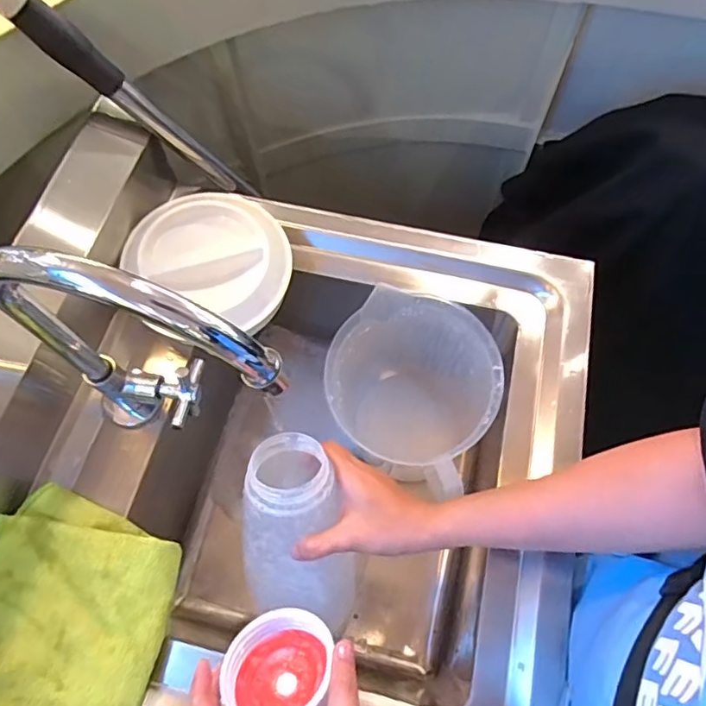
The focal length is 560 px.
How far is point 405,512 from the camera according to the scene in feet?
1.42

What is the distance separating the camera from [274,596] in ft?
1.64

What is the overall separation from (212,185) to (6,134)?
7.52 inches

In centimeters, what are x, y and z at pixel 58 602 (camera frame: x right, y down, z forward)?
(-23.1, 19.6, 45.7)

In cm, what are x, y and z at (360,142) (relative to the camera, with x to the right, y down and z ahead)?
(1.2, -32.0, 83.5)

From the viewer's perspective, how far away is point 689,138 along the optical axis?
598 millimetres

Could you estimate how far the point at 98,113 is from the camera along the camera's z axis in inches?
20.49

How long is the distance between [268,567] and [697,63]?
0.74 meters

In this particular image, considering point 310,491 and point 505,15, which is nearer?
point 310,491

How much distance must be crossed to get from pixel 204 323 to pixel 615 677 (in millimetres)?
330

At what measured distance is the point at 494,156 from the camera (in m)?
0.87

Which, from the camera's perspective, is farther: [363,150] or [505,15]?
[363,150]

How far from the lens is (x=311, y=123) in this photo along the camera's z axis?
30.93 inches

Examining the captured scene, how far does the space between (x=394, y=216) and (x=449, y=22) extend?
0.33m

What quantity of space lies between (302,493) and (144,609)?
151 millimetres

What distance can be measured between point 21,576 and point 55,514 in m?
0.05

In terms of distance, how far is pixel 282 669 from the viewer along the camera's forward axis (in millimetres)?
374

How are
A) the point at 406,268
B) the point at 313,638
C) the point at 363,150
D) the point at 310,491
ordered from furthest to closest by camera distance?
1. the point at 363,150
2. the point at 406,268
3. the point at 310,491
4. the point at 313,638

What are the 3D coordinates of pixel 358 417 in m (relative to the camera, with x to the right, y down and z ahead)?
(0.008, 0.076, 0.675)

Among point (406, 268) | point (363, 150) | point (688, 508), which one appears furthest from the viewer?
point (363, 150)

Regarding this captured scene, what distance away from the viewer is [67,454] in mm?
519

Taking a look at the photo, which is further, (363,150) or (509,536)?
(363,150)

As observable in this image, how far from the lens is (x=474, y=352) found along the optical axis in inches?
22.06
